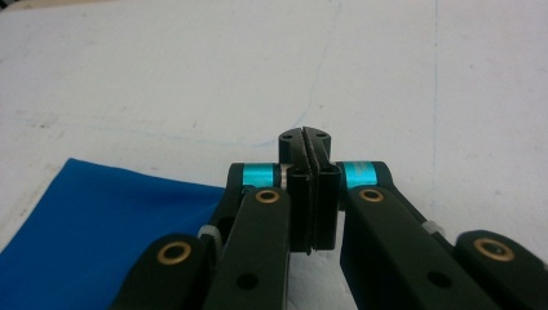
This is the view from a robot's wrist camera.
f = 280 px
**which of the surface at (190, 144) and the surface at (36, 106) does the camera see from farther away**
The surface at (36, 106)

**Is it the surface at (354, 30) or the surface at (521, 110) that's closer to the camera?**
The surface at (521, 110)

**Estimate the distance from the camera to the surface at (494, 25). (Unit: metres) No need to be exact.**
0.18 m

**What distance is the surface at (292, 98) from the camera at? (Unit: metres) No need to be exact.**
0.18 m

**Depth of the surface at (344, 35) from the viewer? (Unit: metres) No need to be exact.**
0.21 m

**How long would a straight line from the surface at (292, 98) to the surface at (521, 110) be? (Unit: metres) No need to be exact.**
0.12 m

